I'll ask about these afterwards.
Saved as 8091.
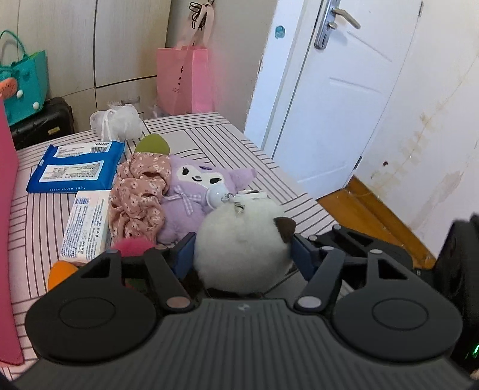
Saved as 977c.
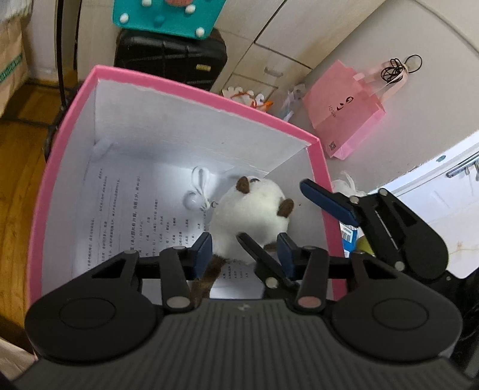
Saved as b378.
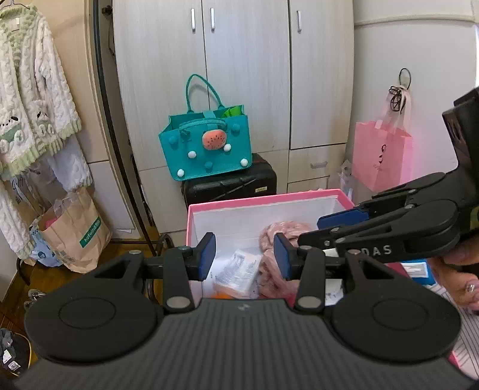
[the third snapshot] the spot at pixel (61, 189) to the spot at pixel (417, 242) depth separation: 80.4 cm
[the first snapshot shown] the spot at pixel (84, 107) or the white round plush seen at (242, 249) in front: The white round plush seen at (242, 249)
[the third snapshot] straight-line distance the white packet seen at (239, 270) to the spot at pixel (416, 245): 21.9 cm
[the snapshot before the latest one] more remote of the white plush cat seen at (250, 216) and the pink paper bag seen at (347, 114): The pink paper bag
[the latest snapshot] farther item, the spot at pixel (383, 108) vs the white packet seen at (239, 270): The spot at pixel (383, 108)
